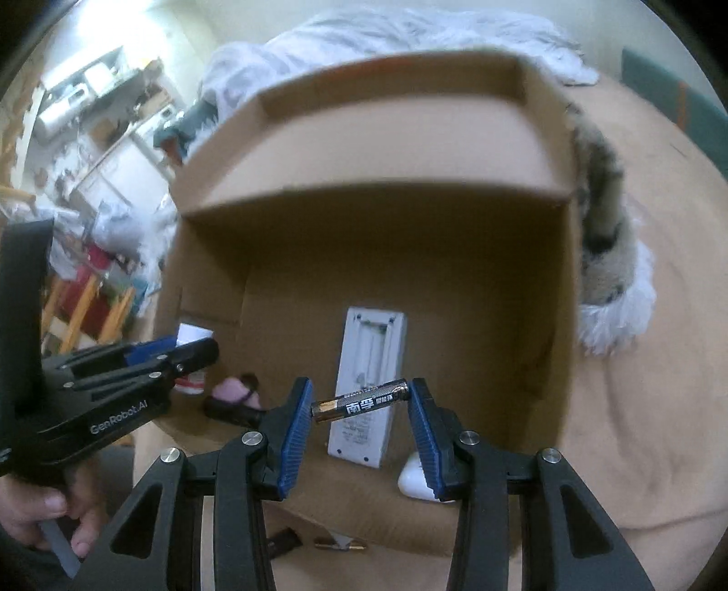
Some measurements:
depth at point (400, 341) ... 20.2 cm.
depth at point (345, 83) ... 21.5 cm.
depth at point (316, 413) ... 10.9 cm.
